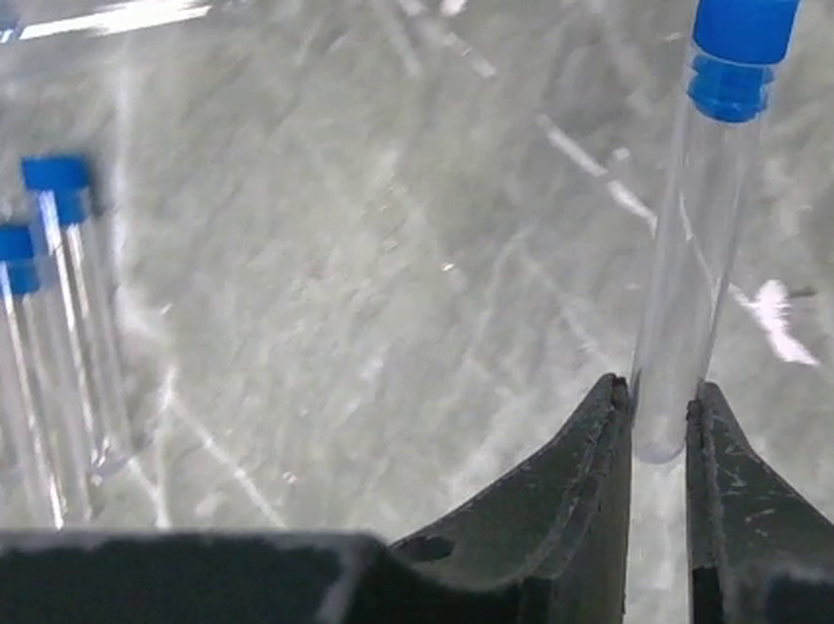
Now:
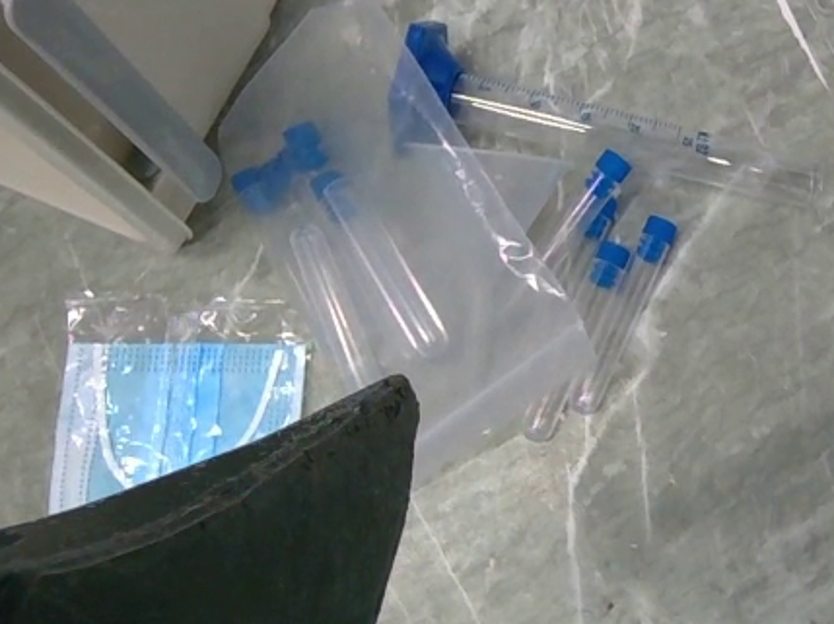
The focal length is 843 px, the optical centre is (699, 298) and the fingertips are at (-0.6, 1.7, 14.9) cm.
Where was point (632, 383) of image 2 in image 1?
[163, 392]
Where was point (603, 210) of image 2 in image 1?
out of view
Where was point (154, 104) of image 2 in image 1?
out of view
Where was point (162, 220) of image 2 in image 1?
out of view
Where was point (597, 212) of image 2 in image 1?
out of view
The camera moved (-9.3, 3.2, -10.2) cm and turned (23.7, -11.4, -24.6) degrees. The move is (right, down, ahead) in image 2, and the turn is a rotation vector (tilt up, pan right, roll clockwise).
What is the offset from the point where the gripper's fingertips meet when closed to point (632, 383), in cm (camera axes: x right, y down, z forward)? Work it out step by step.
In image 1: (163, 392)
Lens distortion: small
Without the rotation = (163, 392) rotated by (-23.7, 11.4, 24.6) degrees = (278, 535)
Parallax in x = 278 - 632 = -354 px
Pixels from centre = 278 - 699 = -421 px
Depth = (focal length * move right - pixels from centre * move ahead) / parallax = (843 * (-9.3) - (-421) * (-10.2)) / (-354) = (-7839.9 - 4294.2) / (-354) = -12134.1 / (-354) = 34.3 cm
Right of the camera = (x - centre x) * depth / focal length = (632 - 699) * 34.3 / 843 = -2.7 cm
Down from the camera = (y - centre y) * depth / focal length = (383 - 298) * 34.3 / 843 = 3.5 cm
From the fingertips = (right, down, depth) - fingertips = (-2.7, 3.5, 34.3) - (-0.6, 1.7, 14.9) = (-2.1, 1.8, 19.4) cm
Is that point where the fingertips would close? no
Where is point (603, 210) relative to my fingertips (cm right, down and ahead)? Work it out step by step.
In image 1: out of view, so can't triangulate
Estimated depth ≈ 34.1 cm
Right of the camera = (x - centre x) * depth / focal length = (603 - 699) * 34.1 / 843 = -3.9 cm
Down from the camera = (y - centre y) * depth / focal length = (210 - 298) * 34.1 / 843 = -3.6 cm
From the fingertips = (right, down, depth) - fingertips = (-3.9, -3.6, 34.1) - (-0.6, 1.7, 14.9) = (-3.3, -5.3, 19.2) cm
Is that point where the fingertips would close? no
